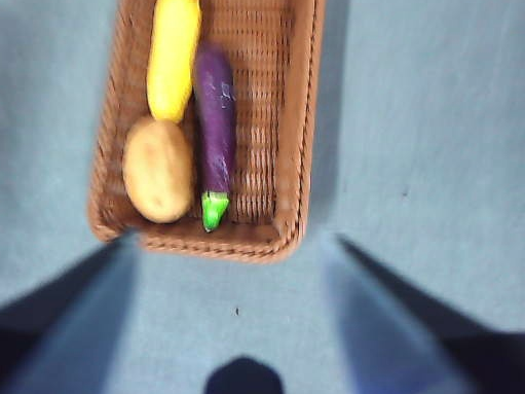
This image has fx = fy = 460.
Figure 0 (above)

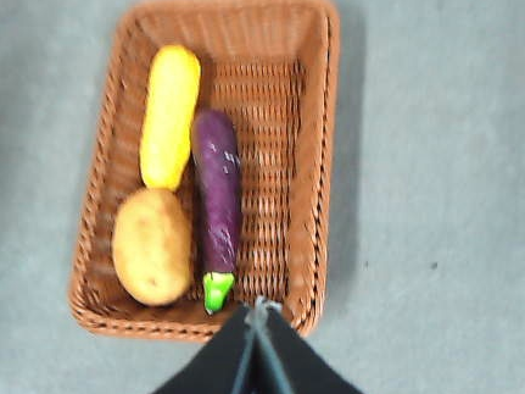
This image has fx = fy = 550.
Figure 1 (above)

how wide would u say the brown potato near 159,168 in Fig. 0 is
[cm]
6.3 cm.
